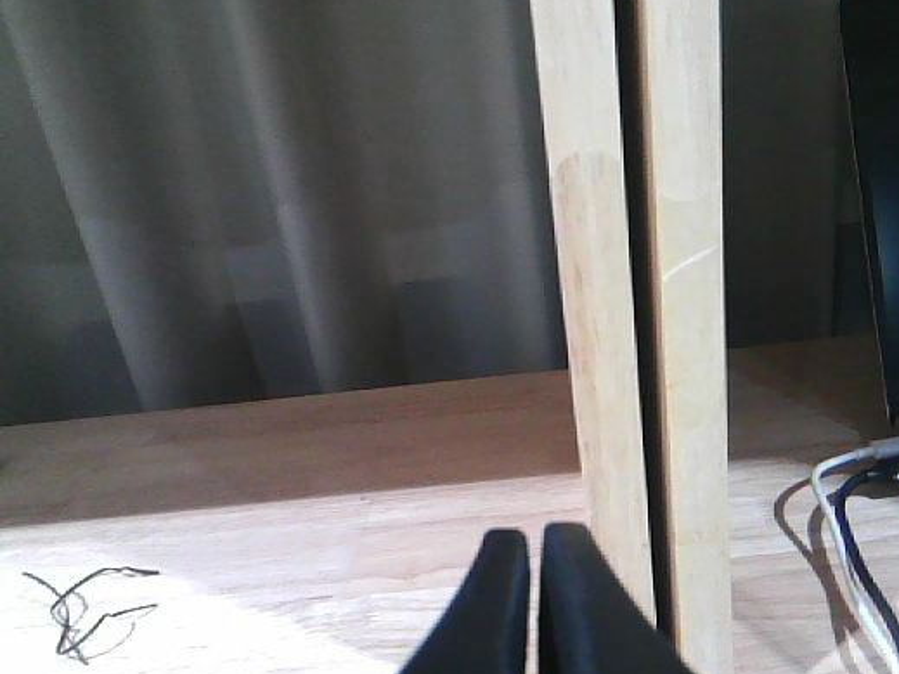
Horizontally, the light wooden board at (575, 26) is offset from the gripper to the right.
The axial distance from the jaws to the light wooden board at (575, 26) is 0.11 meters.
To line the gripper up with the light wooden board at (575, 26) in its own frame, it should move 0.01 meters right and 0.07 meters up.
